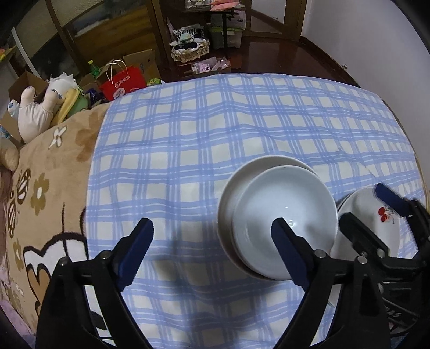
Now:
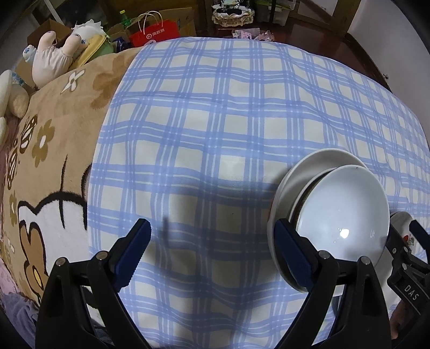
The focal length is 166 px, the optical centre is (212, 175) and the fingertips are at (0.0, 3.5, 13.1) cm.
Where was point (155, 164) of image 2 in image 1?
[132, 199]
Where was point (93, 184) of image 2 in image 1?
[89, 222]
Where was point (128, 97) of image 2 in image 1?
[105, 150]
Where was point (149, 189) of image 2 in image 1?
[131, 218]
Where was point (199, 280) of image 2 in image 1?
[181, 284]
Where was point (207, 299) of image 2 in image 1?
[191, 301]
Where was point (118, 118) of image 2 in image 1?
[100, 168]
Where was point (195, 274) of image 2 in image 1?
[176, 279]
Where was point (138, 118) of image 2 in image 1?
[115, 166]
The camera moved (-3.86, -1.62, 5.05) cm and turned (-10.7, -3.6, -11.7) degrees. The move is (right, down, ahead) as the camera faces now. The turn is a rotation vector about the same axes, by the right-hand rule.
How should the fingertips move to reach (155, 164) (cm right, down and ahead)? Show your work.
Match in image 1: (132, 199)
Lens distortion: too large to triangulate
Depth ≈ 17.1 cm
Right of the camera ≈ -6.2 cm
Down from the camera ≈ -1.1 cm
Offset = (right, down, depth) − fingertips = (-6.2, -1.1, 17.1) − (0.0, 3.5, 13.1) = (-6.2, -4.6, 4.0) cm
Between the fingers? no
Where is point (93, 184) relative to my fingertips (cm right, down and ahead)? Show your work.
Match in image 1: (89, 222)
Lens distortion: too large to triangulate
Depth ≈ 17.7 cm
Right of the camera ≈ -15.7 cm
Down from the camera ≈ 1.3 cm
Offset = (right, down, depth) − fingertips = (-15.7, 1.3, 17.7) − (0.0, 3.5, 13.1) = (-15.7, -2.2, 4.6) cm
Between the fingers? no
